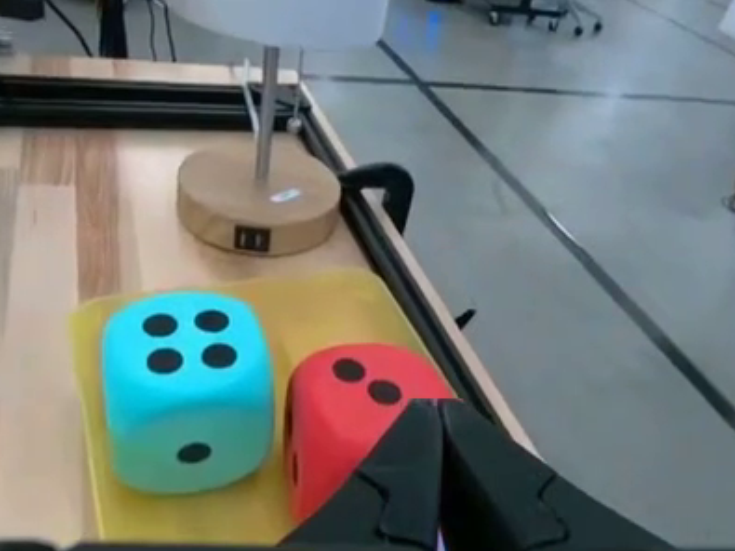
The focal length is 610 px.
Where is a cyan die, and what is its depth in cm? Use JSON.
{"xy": [185, 354], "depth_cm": 29.5}
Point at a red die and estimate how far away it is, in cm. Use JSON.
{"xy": [360, 380], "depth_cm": 30.6}
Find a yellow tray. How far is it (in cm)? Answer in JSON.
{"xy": [326, 309], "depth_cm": 45.0}
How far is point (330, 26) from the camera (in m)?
0.39
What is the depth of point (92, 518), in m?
0.31
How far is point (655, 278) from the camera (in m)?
2.26
